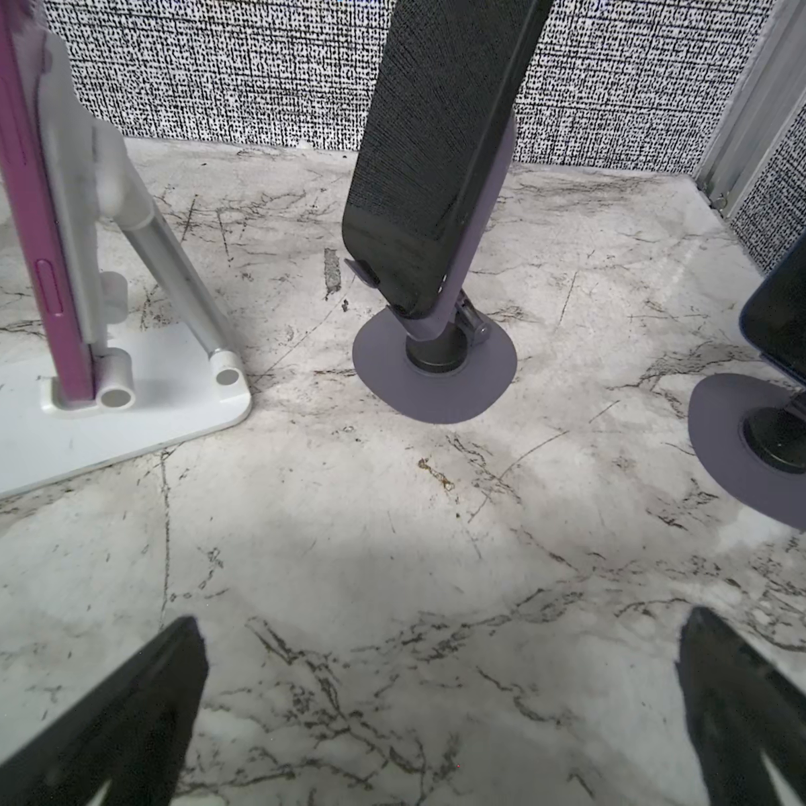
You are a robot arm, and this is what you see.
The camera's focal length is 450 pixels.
Query: Which vertical edge of the frame is the closest one to the white stand at x=170, y=376, left or right?
Result: Left
Query: If a printed copy of the photo were rotated by 180 degrees twice, where would the white stand at x=170, y=376 be, right or left?
Result: Left
